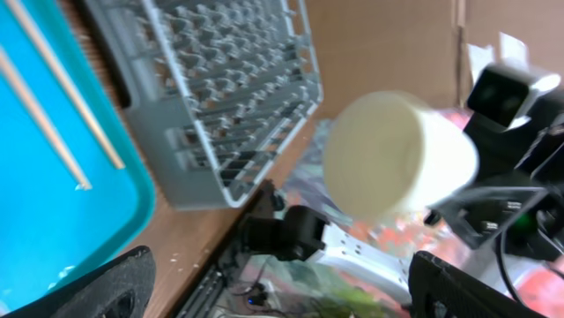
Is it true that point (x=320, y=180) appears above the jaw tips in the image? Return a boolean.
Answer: True
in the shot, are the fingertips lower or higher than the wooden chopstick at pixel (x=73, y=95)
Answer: Lower
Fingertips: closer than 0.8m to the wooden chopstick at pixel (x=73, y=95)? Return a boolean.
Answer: True
